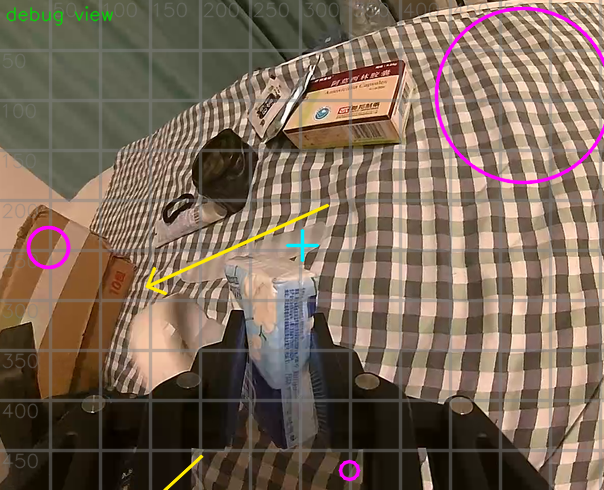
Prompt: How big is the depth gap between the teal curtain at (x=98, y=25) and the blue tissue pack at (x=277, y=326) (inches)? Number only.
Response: 29.9

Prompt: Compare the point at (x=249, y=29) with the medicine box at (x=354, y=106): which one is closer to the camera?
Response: medicine box at (x=354, y=106)

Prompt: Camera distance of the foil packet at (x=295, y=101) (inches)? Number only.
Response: 10.8

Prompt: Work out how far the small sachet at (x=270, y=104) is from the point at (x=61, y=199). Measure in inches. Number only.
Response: 33.1

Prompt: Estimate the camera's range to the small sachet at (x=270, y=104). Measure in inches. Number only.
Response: 12.7

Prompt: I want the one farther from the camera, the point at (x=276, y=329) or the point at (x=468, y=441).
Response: point at (x=276, y=329)

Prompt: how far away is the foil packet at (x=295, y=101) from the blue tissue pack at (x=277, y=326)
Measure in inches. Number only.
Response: 9.3

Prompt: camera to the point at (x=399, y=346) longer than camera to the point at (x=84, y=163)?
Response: no

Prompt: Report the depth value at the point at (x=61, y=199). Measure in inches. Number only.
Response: 30.2

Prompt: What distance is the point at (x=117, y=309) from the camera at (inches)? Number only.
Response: 13.1

